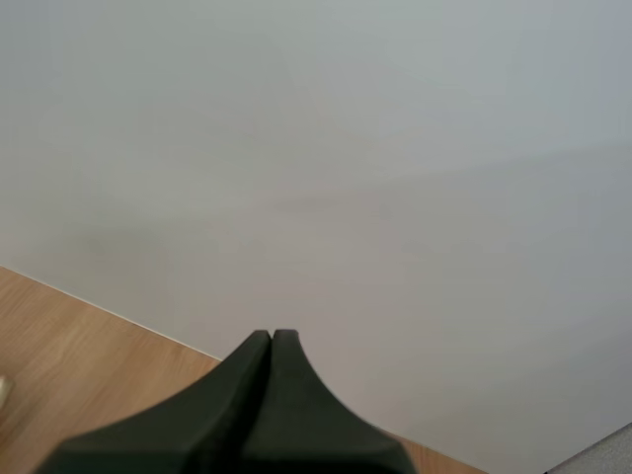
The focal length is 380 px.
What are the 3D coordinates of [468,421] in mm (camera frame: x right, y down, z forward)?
(194, 233, 491)

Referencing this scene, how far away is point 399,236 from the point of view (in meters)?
0.361

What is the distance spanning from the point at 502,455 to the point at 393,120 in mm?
483

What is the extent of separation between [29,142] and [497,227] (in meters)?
0.464

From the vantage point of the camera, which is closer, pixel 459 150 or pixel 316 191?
pixel 459 150

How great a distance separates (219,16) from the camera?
28.5 centimetres

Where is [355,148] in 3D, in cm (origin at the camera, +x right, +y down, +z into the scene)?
(3.1, -7.8, 32.1)

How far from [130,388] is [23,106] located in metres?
0.326

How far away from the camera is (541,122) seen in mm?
284

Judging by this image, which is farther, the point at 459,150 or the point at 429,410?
the point at 429,410

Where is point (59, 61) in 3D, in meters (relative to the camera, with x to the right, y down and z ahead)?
(-0.225, -0.156, 0.330)

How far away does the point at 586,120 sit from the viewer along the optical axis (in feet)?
0.913

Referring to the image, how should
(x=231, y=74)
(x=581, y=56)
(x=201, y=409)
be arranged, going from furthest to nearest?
(x=231, y=74), (x=581, y=56), (x=201, y=409)

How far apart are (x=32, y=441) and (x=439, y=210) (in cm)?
46.1

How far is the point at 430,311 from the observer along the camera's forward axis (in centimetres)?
40.3

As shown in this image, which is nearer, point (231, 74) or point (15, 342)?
point (231, 74)

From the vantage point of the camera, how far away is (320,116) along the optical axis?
1.022 ft

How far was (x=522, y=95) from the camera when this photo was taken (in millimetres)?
276

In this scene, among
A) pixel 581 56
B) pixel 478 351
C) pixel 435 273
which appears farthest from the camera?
pixel 478 351

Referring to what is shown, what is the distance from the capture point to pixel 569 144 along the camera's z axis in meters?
0.289

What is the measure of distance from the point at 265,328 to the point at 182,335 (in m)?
0.126

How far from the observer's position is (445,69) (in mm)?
277

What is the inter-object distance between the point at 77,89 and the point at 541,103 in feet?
1.271
